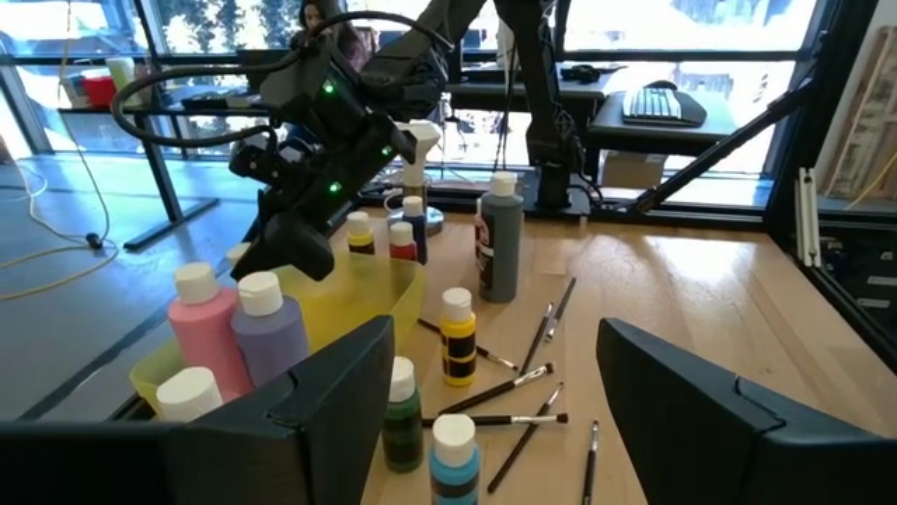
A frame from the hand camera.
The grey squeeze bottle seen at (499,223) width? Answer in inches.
1.9 in
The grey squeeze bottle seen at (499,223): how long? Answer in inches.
6.5 in
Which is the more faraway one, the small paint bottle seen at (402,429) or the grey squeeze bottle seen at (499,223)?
the grey squeeze bottle
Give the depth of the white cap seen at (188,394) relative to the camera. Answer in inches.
9.1 in
